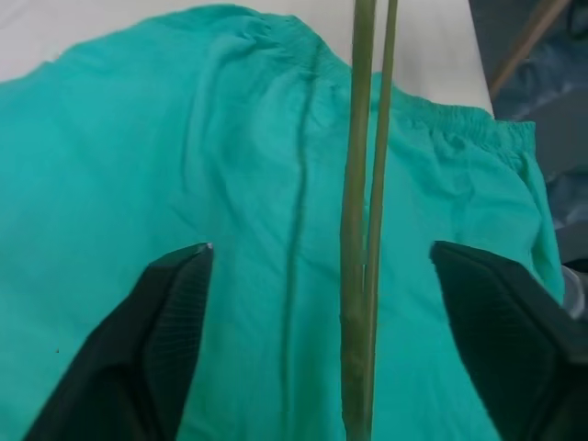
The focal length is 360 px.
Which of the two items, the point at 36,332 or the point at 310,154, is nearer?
the point at 36,332

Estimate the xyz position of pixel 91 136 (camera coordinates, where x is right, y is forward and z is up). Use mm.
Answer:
(-108, 192, 46)

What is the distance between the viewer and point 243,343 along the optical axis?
0.164m

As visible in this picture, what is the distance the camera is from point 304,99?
245mm

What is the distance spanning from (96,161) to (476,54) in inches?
14.52

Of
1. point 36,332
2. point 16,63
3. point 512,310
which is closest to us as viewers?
point 512,310

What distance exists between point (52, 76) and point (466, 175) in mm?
254

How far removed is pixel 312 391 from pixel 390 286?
0.066m

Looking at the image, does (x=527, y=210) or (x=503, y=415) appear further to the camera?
(x=527, y=210)

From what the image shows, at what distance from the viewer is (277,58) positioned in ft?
0.846

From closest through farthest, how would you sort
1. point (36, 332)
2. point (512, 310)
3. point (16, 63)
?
point (512, 310) → point (36, 332) → point (16, 63)

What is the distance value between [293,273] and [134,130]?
11.9 cm

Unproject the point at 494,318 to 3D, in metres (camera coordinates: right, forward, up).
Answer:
(0.042, 0.074, -0.020)

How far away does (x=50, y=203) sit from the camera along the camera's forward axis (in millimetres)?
168

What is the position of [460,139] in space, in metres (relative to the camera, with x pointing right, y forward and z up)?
(0.114, 0.247, 0.057)

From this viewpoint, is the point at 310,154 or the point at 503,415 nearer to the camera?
the point at 503,415

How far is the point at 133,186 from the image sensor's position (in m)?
0.187

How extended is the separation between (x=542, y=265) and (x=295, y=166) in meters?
0.173

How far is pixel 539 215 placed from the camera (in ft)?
0.737

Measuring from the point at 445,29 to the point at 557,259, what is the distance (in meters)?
0.269

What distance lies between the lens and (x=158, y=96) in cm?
21.6

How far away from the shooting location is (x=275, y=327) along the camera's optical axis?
17.1cm

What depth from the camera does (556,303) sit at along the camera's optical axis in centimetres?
6.6
